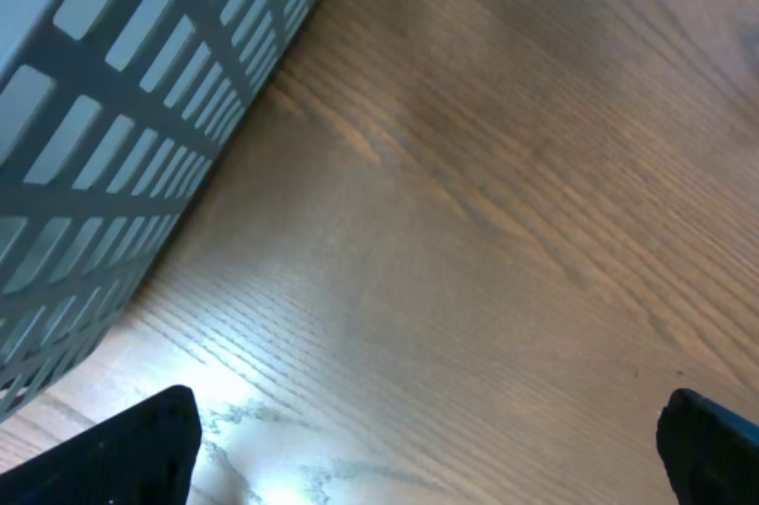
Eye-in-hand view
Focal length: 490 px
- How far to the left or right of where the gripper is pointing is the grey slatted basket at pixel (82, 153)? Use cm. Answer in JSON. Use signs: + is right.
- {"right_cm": -10.1}
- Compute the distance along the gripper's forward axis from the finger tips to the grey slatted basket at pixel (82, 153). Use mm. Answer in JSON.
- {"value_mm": 69}
